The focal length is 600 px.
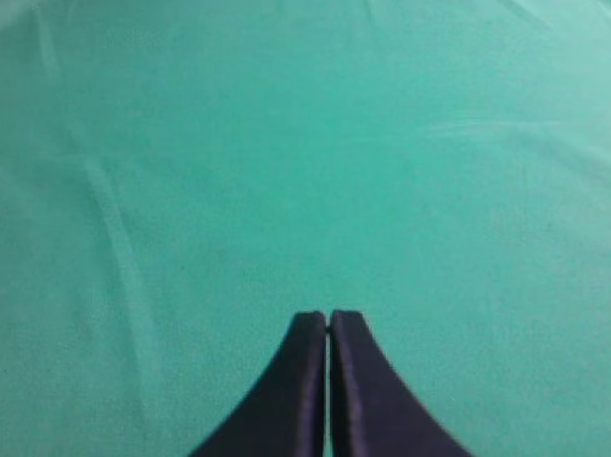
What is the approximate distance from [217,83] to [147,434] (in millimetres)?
266

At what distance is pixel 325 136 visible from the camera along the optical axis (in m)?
0.384

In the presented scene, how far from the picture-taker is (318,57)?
1.496ft

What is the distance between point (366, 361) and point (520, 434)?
173mm

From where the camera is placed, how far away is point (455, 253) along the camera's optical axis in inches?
12.16

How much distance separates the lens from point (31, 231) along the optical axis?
0.340 m

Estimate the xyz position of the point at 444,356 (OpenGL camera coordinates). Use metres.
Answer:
(0.062, -0.057, -0.266)

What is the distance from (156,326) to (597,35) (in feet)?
1.303

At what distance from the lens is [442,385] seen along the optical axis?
0.257 m

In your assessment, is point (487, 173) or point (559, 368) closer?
point (559, 368)

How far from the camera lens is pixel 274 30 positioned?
487 millimetres

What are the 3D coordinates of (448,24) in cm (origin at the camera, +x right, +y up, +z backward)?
(11.6, 16.6, -47.9)

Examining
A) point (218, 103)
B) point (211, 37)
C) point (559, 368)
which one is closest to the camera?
point (559, 368)

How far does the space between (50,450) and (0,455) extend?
0.020 meters

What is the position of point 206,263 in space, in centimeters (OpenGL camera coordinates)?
(-5.2, -1.8, -31.5)

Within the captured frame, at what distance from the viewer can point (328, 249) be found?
31.6 centimetres

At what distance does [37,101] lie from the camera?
42.6 cm

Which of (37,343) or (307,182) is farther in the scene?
(307,182)

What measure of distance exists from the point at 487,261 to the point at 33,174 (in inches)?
10.75

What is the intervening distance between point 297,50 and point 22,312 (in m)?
0.277

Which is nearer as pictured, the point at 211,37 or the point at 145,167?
the point at 145,167

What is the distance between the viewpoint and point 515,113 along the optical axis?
39.2 cm

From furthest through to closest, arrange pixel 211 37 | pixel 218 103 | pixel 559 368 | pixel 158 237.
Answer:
pixel 211 37 > pixel 218 103 > pixel 158 237 > pixel 559 368
